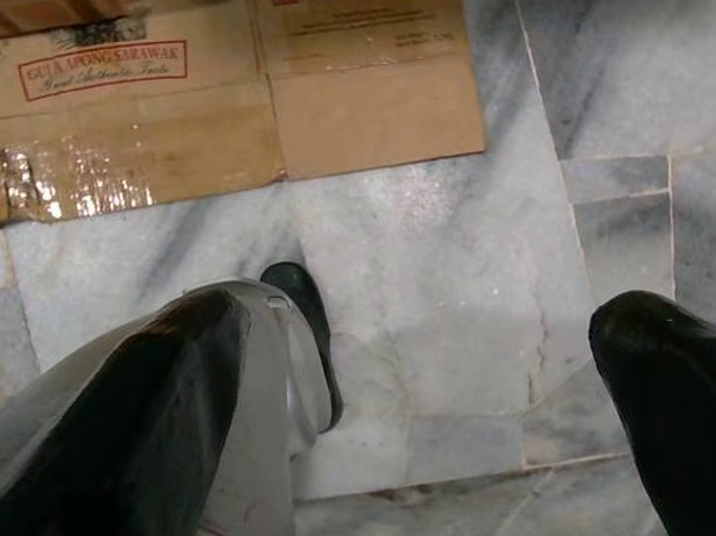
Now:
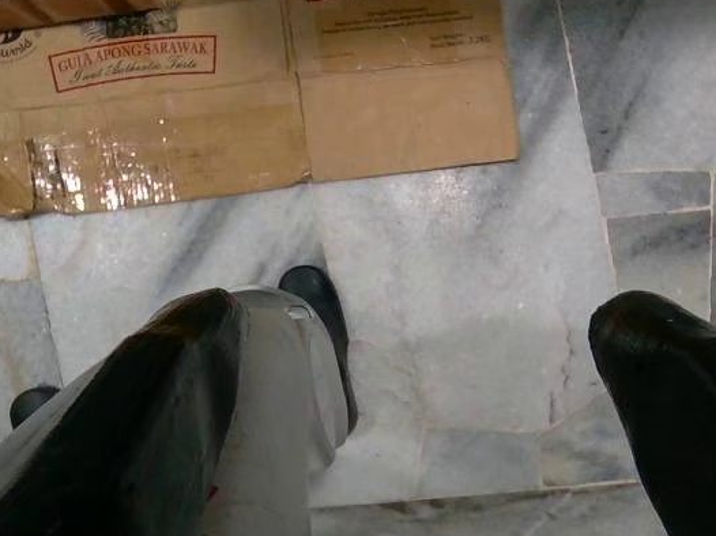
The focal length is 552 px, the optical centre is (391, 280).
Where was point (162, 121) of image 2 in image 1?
[136, 126]
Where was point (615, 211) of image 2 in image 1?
[581, 197]
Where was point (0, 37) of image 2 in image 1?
out of view
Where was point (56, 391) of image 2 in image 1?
[40, 397]
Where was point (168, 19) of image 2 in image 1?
[137, 26]
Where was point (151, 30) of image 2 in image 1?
[121, 37]
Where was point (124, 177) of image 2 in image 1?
[99, 183]
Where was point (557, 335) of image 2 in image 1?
[532, 318]
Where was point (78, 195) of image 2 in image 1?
[53, 202]
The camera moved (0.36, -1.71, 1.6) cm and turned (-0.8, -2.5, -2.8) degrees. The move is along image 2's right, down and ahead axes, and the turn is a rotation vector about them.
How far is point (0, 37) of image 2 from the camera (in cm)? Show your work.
In image 1: out of view, so can't triangulate
Estimated depth ≈ 57.9 cm
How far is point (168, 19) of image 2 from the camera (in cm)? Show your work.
In image 1: (137, 26)
Lens distortion: small
With the camera's turn undone = (137, 26) rotated by (0.8, 2.5, 2.8) degrees = (177, 10)
Shift in x = 177 - 168 = 9 px, too small to triangulate
Estimated depth ≈ 58.6 cm
